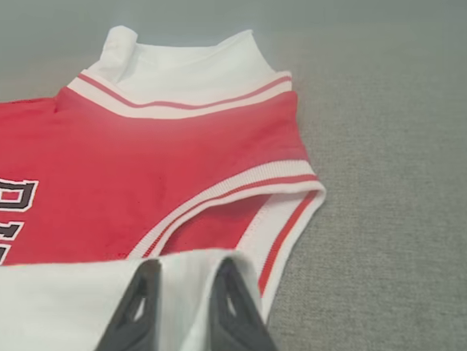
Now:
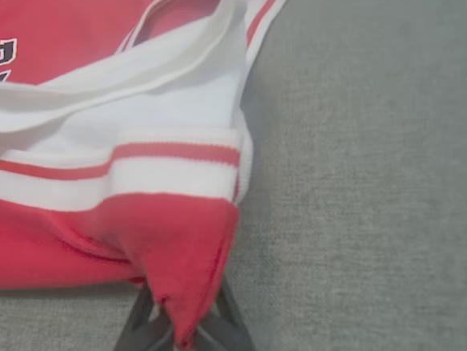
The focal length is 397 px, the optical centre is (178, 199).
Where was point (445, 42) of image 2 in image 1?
[462, 340]
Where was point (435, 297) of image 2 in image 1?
out of view
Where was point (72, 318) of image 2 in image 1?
out of view
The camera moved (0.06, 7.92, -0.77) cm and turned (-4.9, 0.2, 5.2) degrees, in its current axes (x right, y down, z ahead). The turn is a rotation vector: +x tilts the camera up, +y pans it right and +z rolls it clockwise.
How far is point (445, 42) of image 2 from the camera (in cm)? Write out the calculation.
Match in image 1: (462, 340)
Lens distortion: too large to triangulate
Depth ≈ 13.4 cm
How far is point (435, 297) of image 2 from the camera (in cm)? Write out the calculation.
Match in image 1: out of view, so can't triangulate
Depth ≈ 9.5 cm
